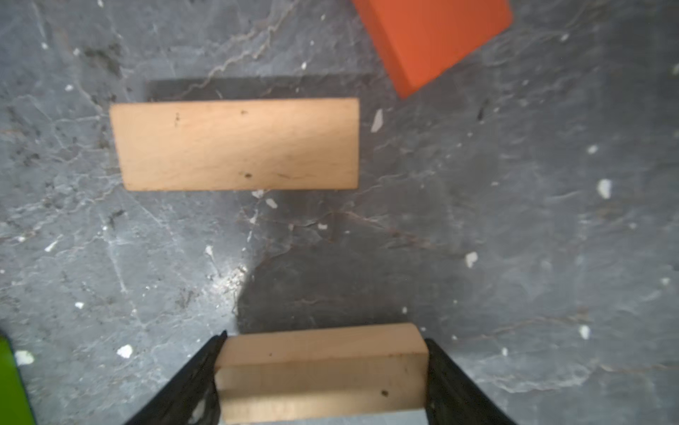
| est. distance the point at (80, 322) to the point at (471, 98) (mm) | 181 |
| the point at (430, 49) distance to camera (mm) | 64 |
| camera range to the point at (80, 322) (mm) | 106 |
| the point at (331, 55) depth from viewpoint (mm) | 78 |
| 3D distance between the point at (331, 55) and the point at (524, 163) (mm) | 76 |
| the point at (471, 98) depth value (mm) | 80 |
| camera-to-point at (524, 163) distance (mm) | 84 |
